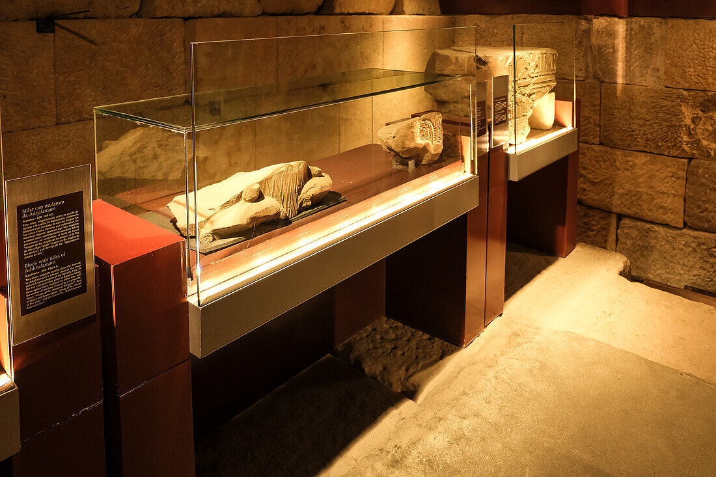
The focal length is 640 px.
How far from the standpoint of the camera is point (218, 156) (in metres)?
1.84

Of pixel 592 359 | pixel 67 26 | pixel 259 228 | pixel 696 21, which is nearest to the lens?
pixel 259 228

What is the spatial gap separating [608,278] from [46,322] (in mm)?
4083

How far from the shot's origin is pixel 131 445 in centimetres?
183

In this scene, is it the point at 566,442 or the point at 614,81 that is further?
the point at 614,81

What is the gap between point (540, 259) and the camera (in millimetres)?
4977

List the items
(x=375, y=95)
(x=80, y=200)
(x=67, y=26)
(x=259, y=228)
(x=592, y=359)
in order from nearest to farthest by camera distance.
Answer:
(x=80, y=200), (x=259, y=228), (x=375, y=95), (x=67, y=26), (x=592, y=359)

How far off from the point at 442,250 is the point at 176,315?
6.75ft

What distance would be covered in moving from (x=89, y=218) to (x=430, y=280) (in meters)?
2.45

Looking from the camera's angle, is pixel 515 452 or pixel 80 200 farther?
pixel 515 452

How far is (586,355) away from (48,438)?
9.33 ft

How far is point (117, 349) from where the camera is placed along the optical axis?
1726 mm

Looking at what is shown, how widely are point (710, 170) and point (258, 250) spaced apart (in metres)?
3.89

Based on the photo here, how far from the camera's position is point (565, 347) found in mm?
3635

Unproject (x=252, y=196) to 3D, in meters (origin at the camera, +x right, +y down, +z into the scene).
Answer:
(-0.33, -0.13, 2.02)

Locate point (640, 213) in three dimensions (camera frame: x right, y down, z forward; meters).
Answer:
(2.23, -0.20, 5.04)

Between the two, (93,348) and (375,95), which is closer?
(93,348)

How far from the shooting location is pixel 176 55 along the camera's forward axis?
10.8 feet

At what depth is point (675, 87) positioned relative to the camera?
4.61m

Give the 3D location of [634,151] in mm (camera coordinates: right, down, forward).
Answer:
(2151, -679, 4953)

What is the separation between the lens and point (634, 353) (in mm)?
3635

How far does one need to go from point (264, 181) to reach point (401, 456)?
1415 millimetres

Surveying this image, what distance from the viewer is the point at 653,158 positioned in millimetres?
4859
